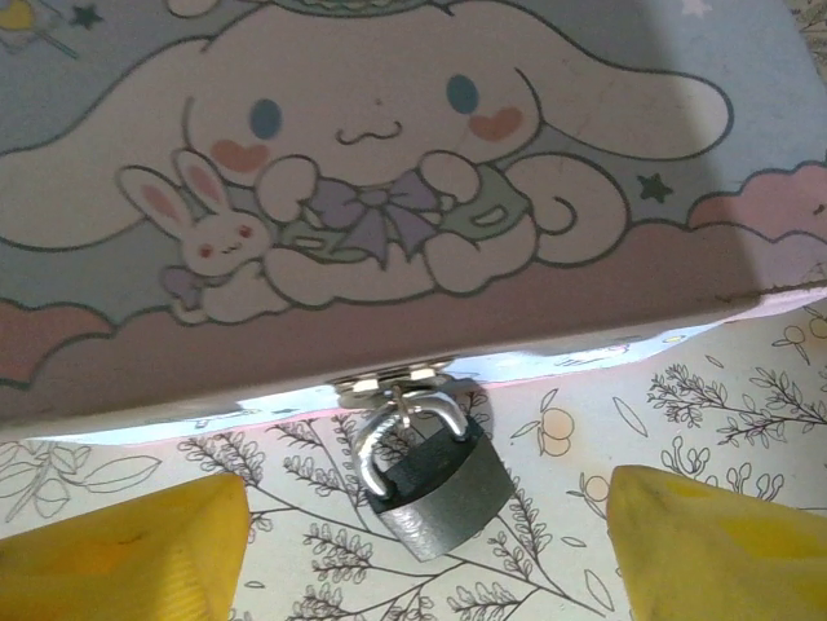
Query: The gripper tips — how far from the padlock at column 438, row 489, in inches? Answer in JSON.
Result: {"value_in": 0.8}
